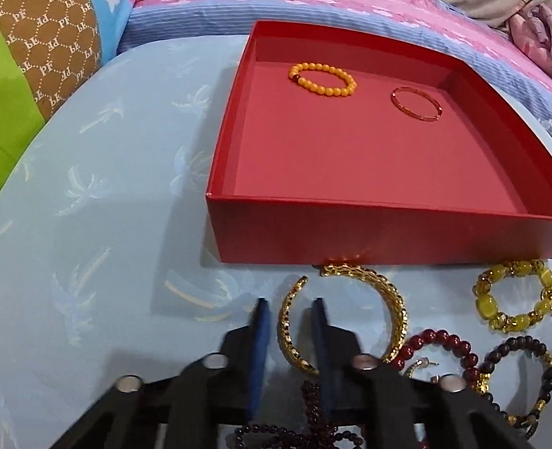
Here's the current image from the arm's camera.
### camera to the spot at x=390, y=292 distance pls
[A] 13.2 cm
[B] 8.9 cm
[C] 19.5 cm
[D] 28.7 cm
[A]

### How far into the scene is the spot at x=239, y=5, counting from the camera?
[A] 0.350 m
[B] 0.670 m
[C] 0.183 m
[A]

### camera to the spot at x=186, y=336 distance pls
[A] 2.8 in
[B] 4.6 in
[B]

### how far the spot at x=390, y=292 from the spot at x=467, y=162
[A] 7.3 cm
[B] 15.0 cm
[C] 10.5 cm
[B]

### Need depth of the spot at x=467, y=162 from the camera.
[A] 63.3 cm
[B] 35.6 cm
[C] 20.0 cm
[C]

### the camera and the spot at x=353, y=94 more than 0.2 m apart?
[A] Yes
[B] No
[A]

